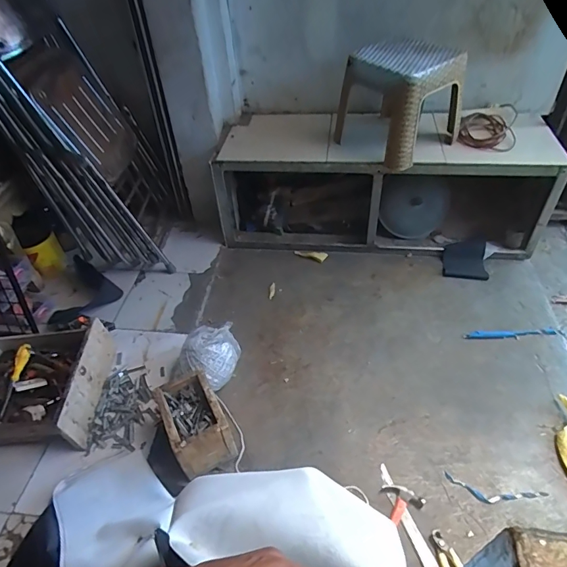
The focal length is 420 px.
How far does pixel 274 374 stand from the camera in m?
1.27

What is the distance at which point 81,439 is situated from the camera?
1106 mm

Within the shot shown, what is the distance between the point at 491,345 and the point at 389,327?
31.2 cm

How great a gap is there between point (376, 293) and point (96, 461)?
1005 millimetres

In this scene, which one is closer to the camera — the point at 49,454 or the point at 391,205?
the point at 49,454

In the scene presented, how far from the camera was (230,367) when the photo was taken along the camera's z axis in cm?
118.5

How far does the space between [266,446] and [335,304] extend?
55.3 cm

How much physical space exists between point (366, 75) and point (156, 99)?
2.553ft

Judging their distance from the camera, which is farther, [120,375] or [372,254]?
[372,254]

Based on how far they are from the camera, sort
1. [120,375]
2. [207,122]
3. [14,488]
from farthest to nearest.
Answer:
[207,122]
[120,375]
[14,488]

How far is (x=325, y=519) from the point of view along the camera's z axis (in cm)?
42.6

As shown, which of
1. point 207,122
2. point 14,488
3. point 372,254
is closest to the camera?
point 14,488

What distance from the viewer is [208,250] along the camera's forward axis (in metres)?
1.68

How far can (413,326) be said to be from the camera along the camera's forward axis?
138.8 cm

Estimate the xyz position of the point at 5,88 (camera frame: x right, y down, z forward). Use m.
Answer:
(-0.679, -0.476, 1.026)

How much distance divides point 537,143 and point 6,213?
1.73m

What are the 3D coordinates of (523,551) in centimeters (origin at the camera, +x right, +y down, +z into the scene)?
(18.4, 20.5, 32.2)

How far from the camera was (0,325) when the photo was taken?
4.397ft

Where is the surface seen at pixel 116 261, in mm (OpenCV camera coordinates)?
(-622, -82, 1567)

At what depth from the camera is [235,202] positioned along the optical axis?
1.64 meters

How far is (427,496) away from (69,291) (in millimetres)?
1289

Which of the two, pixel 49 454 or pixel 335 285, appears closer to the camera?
pixel 49 454

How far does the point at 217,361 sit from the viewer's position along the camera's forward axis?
116.8 centimetres
